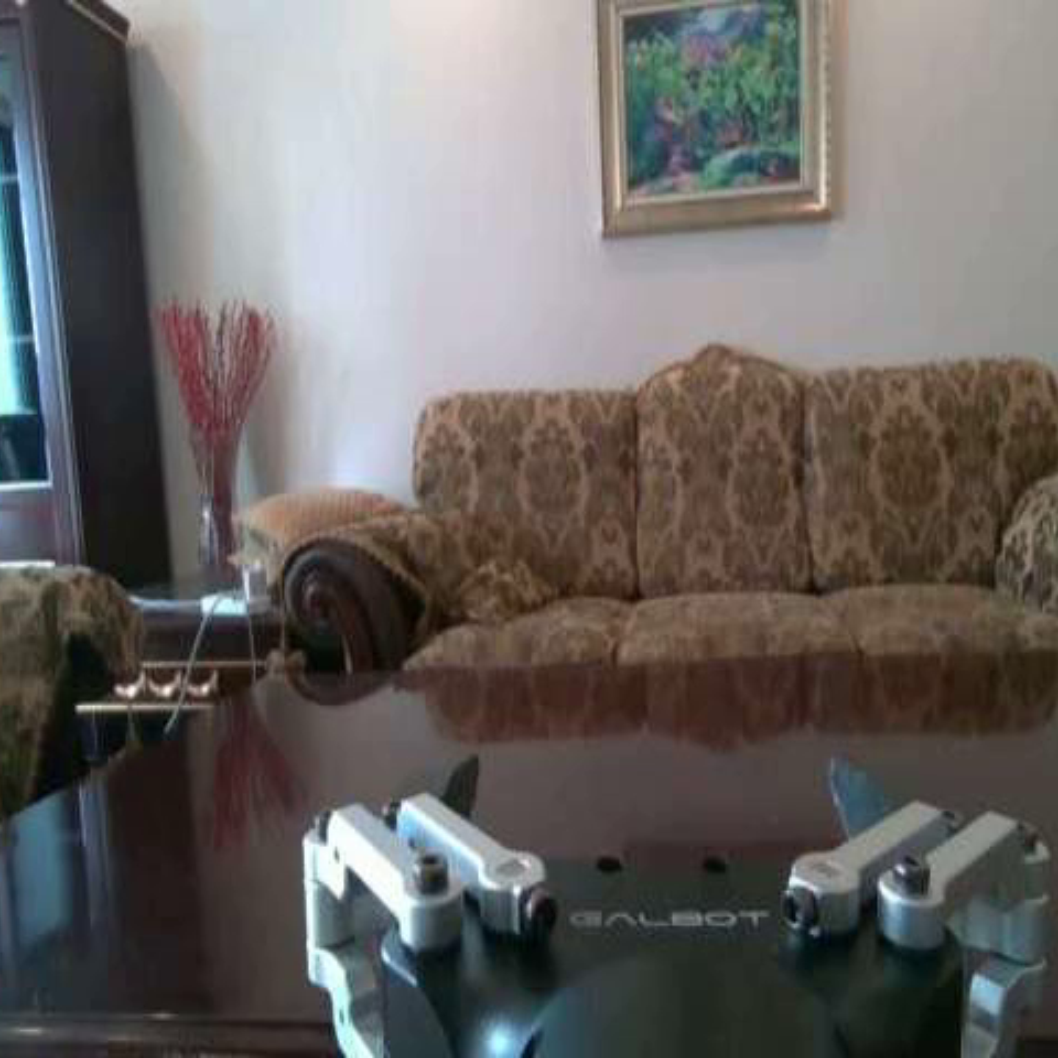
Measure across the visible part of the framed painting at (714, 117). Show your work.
Actual span ≈ 78.3 cm
Edges: (602, 117), (829, 117)
Span in the image = 829 - 602 = 227 px
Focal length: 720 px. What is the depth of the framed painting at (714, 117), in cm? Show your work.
Depth = focal length × actual span / span in the image = 720 × 78.3 / 227 = 248.4 cm
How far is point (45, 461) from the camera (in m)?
2.508
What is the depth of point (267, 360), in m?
2.777
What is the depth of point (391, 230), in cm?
268.4
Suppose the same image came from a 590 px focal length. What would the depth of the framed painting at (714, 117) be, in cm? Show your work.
Depth = focal length × actual span / span in the image = 590 × 78.3 / 227 = 203.5 cm
